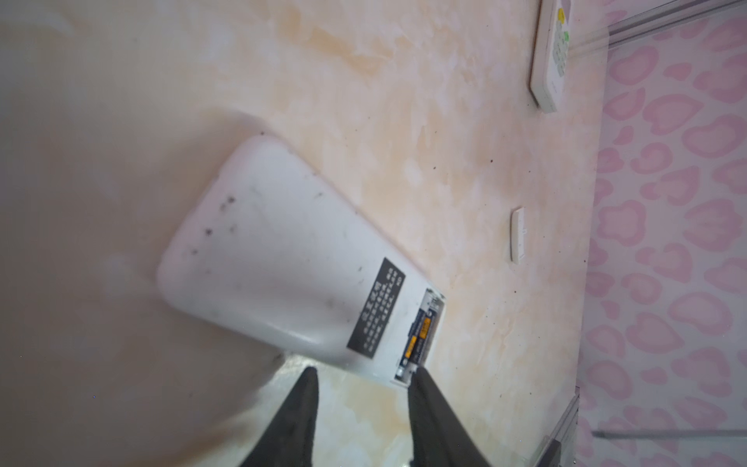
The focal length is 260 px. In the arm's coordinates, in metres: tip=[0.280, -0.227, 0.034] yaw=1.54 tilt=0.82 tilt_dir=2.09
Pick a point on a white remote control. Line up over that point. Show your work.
White remote control: pixel (553, 31)
Going straight down, the gripper lands at: (343, 372)
Offset right in the image ≈ 0.247 m
Offset up in the image ≈ 0.217 m
Image right, in the arm's axes = (cos(yaw), sin(yaw)) = (cos(1.54), sin(1.54)) = (0.031, 1.000)
Image up, in the arm's axes = (-sin(yaw), cos(yaw)) = (-1.000, 0.031)
Move = offset right × image right + offset up × image up = 0.247 × (0.031, 1.000) + 0.217 × (-1.000, 0.031) = (-0.209, 0.254) m
Goal = tip + move = (0.280, -0.227) + (-0.209, 0.254) = (0.071, 0.027) m
Distance to move = √((-0.209)² + 0.254²) = 0.329 m
Lined up already (within 0.02 m)? 0.329 ≥ 0.02, so no
